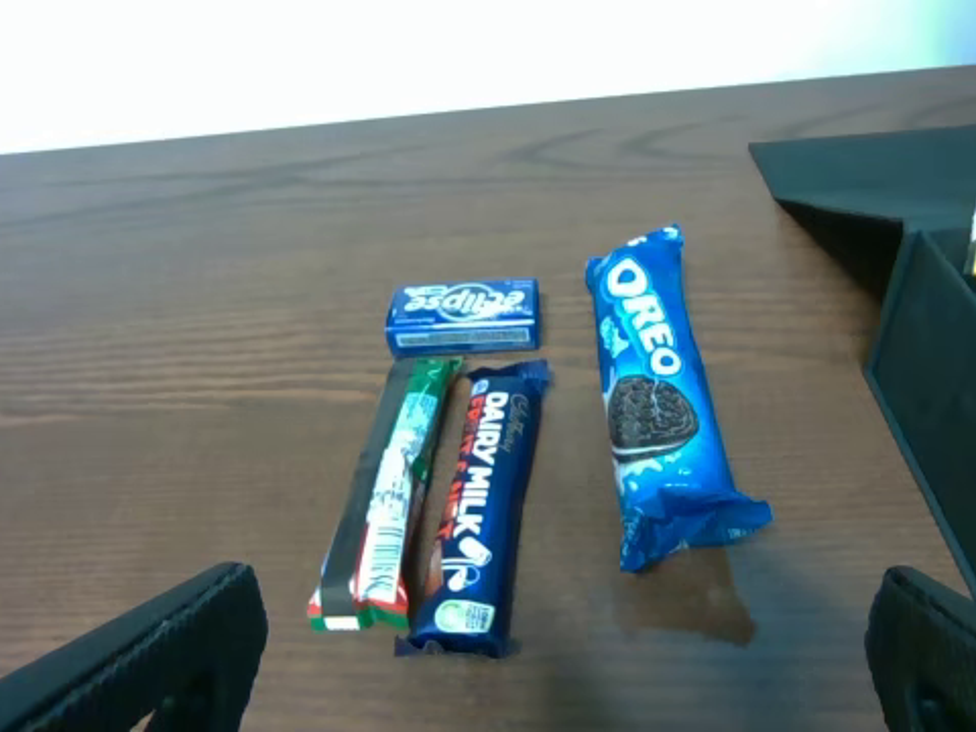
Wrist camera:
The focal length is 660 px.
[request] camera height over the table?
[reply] It's 231 millimeters up.
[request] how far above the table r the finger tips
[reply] I'd estimate 141 millimeters.
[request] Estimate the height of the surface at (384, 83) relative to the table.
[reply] It's 22 millimeters up.
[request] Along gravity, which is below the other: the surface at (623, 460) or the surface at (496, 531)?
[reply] It's the surface at (496, 531).
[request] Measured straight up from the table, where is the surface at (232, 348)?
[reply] Its height is 0 millimeters.
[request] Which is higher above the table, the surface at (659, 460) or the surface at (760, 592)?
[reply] It's the surface at (659, 460).
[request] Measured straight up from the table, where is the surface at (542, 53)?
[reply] Its height is 34 millimeters.
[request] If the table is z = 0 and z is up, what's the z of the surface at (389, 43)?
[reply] Its height is 55 millimeters.
